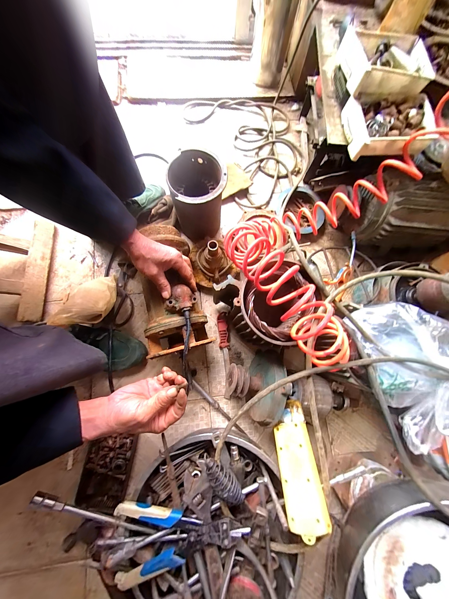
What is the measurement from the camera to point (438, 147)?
444mm

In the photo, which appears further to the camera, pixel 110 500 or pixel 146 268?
pixel 110 500

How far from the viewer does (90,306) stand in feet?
1.395

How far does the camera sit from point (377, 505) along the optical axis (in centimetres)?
31.1

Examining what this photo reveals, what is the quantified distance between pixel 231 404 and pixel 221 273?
1.141 feet

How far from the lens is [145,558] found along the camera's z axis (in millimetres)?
333

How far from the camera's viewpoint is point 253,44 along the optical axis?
0.622m

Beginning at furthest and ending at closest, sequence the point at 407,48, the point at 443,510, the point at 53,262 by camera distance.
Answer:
the point at 53,262
the point at 407,48
the point at 443,510

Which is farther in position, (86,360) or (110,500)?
(110,500)

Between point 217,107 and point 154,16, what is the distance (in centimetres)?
54.7

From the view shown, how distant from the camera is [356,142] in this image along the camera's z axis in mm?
412

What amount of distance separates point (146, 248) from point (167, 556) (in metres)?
0.517

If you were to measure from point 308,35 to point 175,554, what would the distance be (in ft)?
3.936

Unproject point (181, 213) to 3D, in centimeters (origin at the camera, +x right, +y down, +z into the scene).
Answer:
(-11.0, -22.1, 50.6)

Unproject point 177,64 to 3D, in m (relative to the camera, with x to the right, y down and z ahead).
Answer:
(-0.164, -0.820, 0.687)

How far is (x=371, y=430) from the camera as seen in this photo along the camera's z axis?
52.8cm

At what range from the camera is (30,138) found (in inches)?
9.64

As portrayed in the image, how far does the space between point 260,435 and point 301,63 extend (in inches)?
44.52

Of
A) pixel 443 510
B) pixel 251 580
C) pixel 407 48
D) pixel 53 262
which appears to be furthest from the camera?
pixel 53 262

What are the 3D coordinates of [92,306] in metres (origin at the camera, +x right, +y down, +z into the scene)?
(-0.285, 0.016, 0.426)

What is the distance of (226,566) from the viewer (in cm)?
32.8

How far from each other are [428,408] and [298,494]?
0.962 ft
